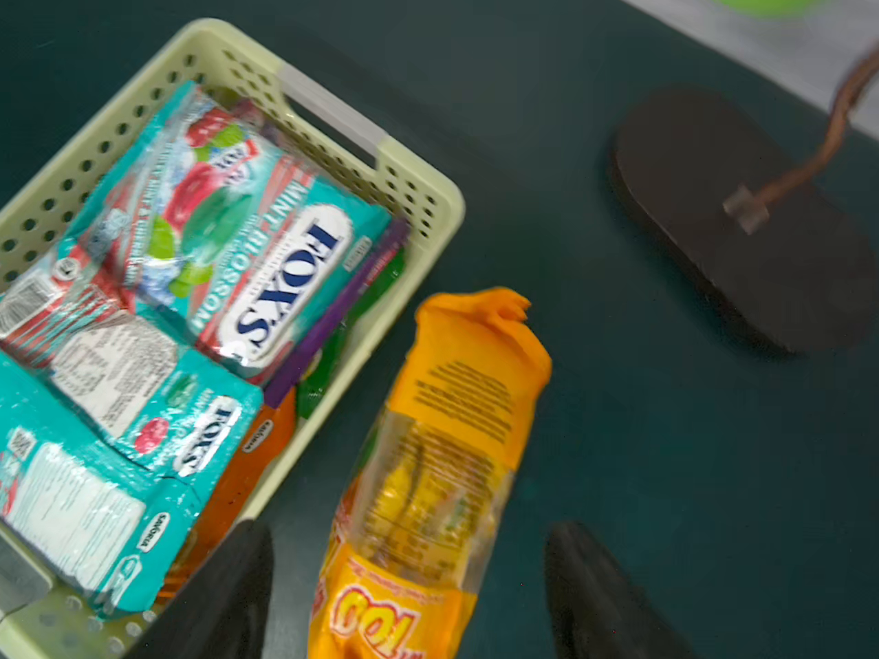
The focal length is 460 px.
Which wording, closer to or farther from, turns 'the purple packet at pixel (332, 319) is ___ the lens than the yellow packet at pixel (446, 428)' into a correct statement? Farther from
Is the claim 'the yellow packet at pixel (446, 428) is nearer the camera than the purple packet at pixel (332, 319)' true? Yes
